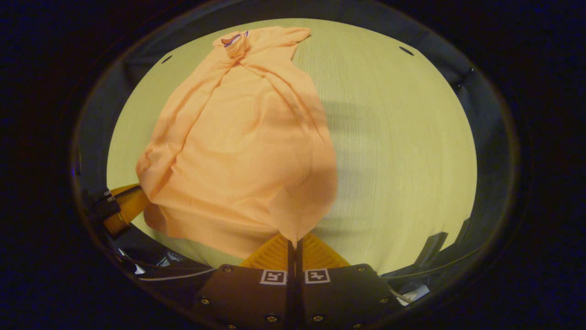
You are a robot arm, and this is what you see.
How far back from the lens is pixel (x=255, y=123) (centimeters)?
~13.9 centimeters

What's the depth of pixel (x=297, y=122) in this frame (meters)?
~0.137 meters

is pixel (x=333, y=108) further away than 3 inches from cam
Yes

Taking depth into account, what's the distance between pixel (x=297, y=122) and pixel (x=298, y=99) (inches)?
~1.2 inches

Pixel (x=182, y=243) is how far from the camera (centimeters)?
~15.1 centimeters

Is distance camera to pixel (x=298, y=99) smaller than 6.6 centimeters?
No

